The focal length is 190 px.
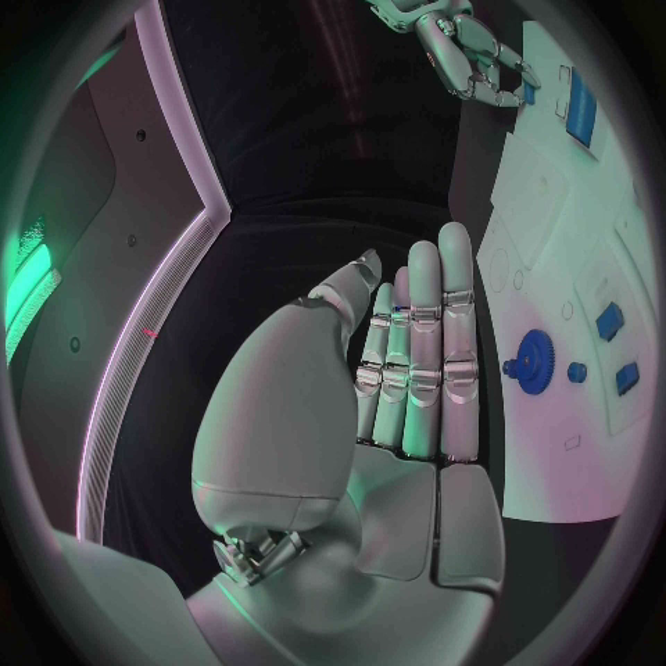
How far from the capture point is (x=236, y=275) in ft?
2.92

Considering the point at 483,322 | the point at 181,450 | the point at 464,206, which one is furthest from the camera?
the point at 181,450

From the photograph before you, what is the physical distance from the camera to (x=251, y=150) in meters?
0.85

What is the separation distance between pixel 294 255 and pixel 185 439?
83.0cm

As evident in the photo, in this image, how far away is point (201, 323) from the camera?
32.86 inches

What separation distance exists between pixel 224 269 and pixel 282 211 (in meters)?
0.43

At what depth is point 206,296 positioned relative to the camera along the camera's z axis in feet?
2.99

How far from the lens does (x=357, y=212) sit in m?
0.83

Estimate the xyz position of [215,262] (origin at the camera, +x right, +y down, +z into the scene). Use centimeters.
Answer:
(-75.0, -35.7, 100.9)

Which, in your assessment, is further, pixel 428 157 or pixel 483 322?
pixel 428 157

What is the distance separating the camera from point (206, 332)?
2.641 ft

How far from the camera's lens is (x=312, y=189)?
92.4 centimetres

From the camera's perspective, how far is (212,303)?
0.87 m

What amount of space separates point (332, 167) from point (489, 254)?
816 mm

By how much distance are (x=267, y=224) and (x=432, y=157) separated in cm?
90.2

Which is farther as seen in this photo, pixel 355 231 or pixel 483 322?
pixel 355 231

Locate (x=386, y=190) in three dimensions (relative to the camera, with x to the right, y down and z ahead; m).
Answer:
(0.244, -0.555, 0.794)

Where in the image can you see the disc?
(533, 361)
